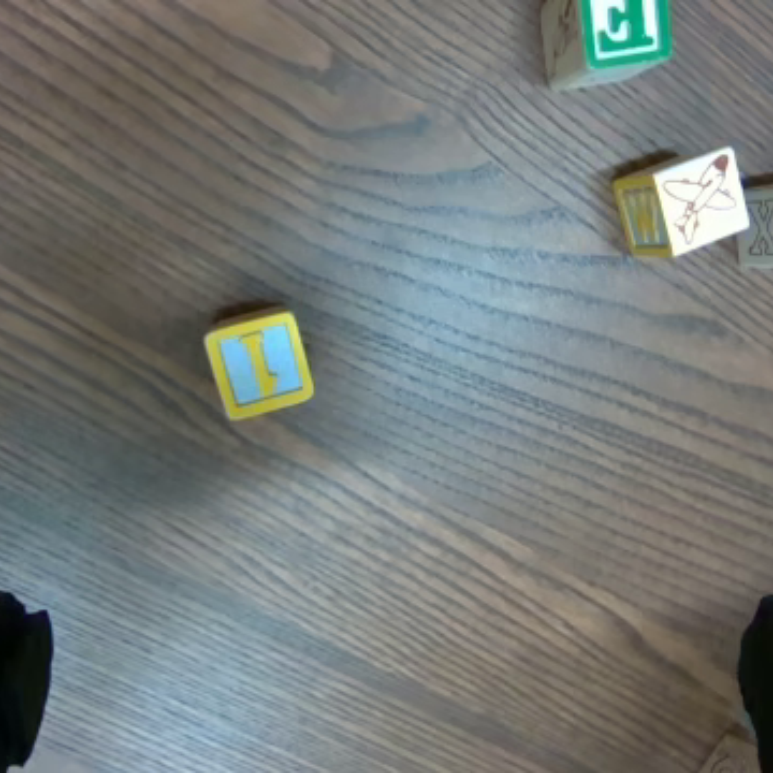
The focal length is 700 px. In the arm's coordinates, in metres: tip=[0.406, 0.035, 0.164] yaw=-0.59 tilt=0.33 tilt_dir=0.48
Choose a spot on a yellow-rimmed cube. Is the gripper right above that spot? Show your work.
Yellow-rimmed cube: pixel (254, 351)
Spot straight below the gripper: (293, 404)
Error right in the image ≈ -0.013 m
Error up in the image ≈ 0.024 m
Image right, in the arm's axes = (cos(yaw), sin(yaw)) = (cos(-0.59), sin(-0.59)) = (0.831, -0.556)
Image up, in the arm's axes = (-sin(yaw), cos(yaw)) = (0.556, 0.831)
Move = error right · image right + error up · image up = -0.013 · (0.831, -0.556) + 0.024 · (0.556, 0.831) = (0.003, 0.027) m
Target = tip + move = (0.406, 0.035) + (0.003, 0.027) = (0.409, 0.062) m
Distance to move = √(0.003² + 0.027²) = 0.027 m
Lined up (within 0.02 m)? 0.027 ≥ 0.02, so no
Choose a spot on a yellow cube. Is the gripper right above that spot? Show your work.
Yellow cube: pixel (679, 202)
Spot straight below the gripper: (293, 404)
Error right in the image ≈ 0.130 m
Error up in the image ≈ 0.073 m
Image right, in the arm's axes = (cos(yaw), sin(yaw)) = (cos(-0.59), sin(-0.59)) = (0.831, -0.556)
Image up, in the arm's axes = (-sin(yaw), cos(yaw)) = (0.556, 0.831)
Move = error right · image right + error up · image up = 0.130 · (0.831, -0.556) + 0.073 · (0.556, 0.831) = (0.149, -0.012) m
Target = tip + move = (0.406, 0.035) + (0.149, -0.012) = (0.555, 0.023) m
Distance to move = √(0.149² + (-0.012)²) = 0.149 m
Lined up (within 0.02 m)? 0.149 ≥ 0.02, so no
